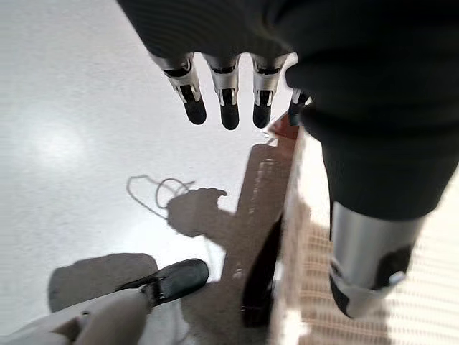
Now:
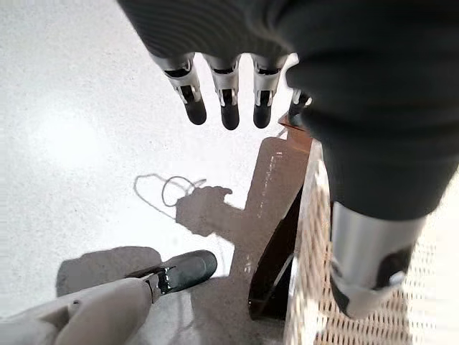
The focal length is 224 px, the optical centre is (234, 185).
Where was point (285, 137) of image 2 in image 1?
[274, 144]
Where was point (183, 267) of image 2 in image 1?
[176, 276]
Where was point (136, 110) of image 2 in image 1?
[126, 120]
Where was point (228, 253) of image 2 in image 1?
[220, 259]
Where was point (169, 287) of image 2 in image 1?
[163, 297]
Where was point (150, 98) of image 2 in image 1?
[140, 107]
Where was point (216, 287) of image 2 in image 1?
[209, 295]
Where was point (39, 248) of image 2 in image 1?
[29, 262]
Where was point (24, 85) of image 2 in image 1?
[10, 96]
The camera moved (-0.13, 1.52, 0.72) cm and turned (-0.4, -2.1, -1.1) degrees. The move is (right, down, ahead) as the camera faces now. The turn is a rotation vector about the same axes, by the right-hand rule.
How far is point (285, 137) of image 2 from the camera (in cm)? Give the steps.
Same point in image 1: (274, 144)
Lens distortion: small
Corrected for the turn = (274, 144) rotated by (0.4, 2.1, 1.1) degrees = (283, 143)
Parallax in y = 143 − 137 = 6 px, too small to triangulate
Depth ≈ 59.9 cm
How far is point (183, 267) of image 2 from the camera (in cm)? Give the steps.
Same point in image 1: (176, 276)
Lens distortion: small
Corrected for the turn = (176, 276) rotated by (0.4, 2.1, 1.1) degrees = (183, 272)
Parallax in y = 272 − 267 = 5 px, too small to triangulate
Depth ≈ 47.3 cm
